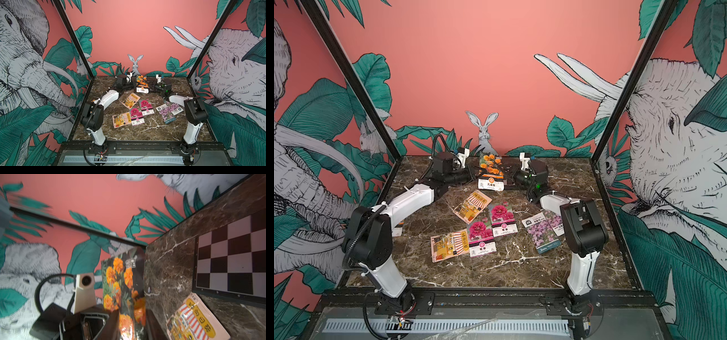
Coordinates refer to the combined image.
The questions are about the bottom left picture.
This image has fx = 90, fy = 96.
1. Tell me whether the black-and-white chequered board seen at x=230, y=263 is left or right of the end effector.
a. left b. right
b
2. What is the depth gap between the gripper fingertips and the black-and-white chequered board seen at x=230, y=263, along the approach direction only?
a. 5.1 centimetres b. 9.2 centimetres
b
